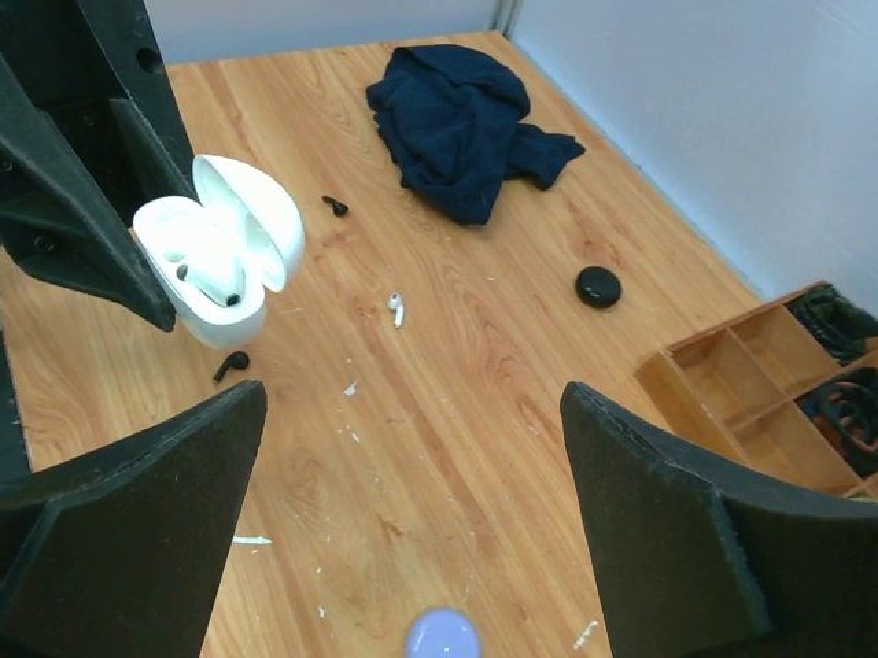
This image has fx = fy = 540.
1. Suppose the black earbud seen at column 236, row 362 stays put and the white earbud seen at column 394, row 302 is blown away from it. Would the white earbud seen at column 394, row 302 drift to the right in the photo?
1) yes
2) no
1) yes
2. If the black earbud seen at column 236, row 362 and the white earbud seen at column 394, row 302 swapped places, which way would the black earbud seen at column 236, row 362 have to move across the image, left or right?
1) right
2) left
1) right
